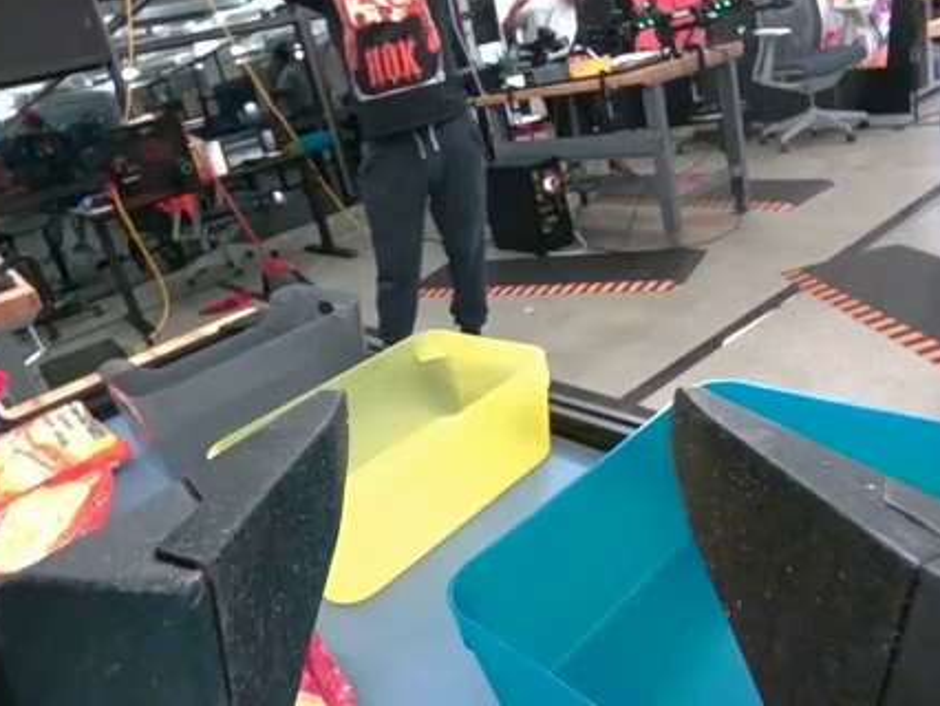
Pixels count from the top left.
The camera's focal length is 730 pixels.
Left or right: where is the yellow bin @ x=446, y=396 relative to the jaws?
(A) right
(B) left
(B)
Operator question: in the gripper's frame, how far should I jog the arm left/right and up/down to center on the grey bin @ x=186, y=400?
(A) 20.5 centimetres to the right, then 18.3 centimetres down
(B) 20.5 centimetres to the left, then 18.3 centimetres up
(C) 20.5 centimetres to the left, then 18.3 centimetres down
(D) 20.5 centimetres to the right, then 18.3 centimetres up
(C)
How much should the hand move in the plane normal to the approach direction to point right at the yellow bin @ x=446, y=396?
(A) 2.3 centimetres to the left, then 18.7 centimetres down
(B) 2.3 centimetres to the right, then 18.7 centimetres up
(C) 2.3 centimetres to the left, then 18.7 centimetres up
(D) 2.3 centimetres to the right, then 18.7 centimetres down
(A)
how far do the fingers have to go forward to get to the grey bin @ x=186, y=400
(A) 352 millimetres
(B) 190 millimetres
(A)
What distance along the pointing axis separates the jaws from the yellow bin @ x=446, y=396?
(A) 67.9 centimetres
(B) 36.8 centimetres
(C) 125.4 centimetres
(B)
